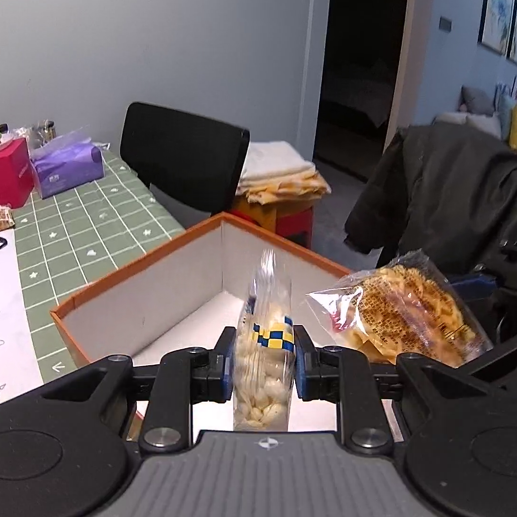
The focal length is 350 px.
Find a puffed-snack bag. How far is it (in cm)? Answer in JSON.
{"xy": [265, 361], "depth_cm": 12.3}
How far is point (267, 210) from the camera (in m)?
1.00
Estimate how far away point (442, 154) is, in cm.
58.6
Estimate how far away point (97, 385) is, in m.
0.08
